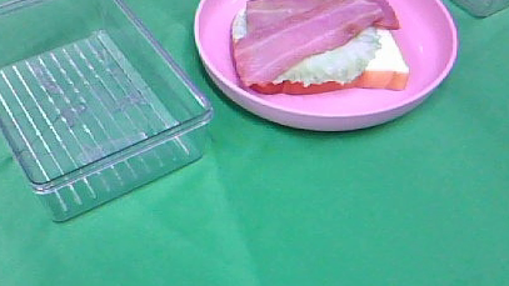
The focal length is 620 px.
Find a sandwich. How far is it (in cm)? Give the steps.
Location: (304, 40)
Endpoints: (233, 43), (393, 35)
Size in the image = sqrt((393 - 233)**2 + (43 - 35)**2) = 160 px
Real size ~ 13.1 cm
Distance = focal length * real size / size in the image = 620 * 13.1 / 160 = 50.8 cm
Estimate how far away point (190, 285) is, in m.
0.396
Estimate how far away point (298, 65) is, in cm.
48.2
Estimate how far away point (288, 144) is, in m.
0.467
